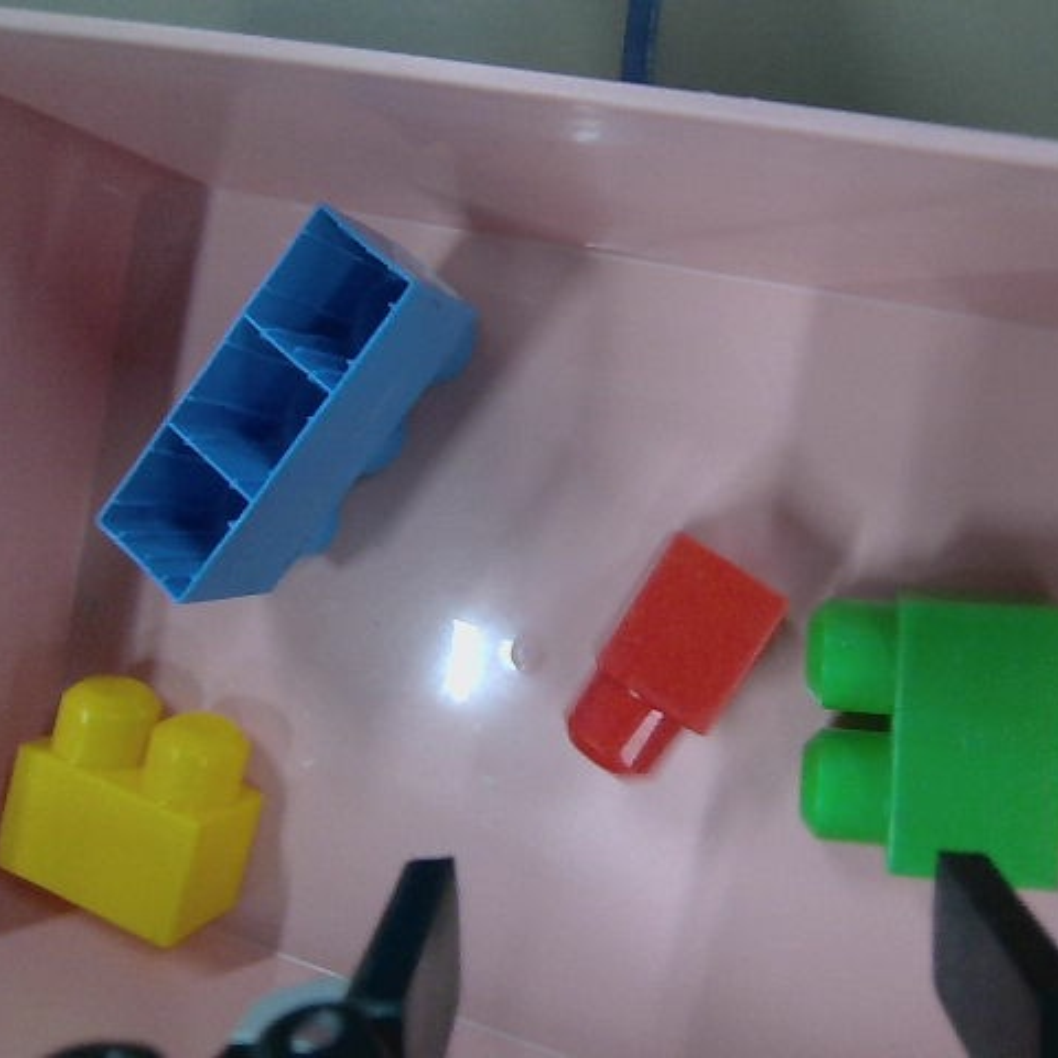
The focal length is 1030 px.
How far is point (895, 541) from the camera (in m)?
0.262
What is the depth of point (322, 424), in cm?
23.8
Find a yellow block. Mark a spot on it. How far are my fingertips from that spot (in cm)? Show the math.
Where the fingertips would meet: at (692, 898), depth ≈ 16.0 cm
Yellow block: at (131, 816), depth ≈ 28.1 cm
Forward = object depth - fingertip depth = 28.1 - 16.0 = 12.1 cm
Right of the fingertips ≈ -14.5 cm
Down from the fingertips ≈ 2.1 cm
Distance = √(forward² + right² + down²) = √(12.1² + (-14.5)² + 2.1²) = 19.0 cm
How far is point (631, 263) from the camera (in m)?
0.274
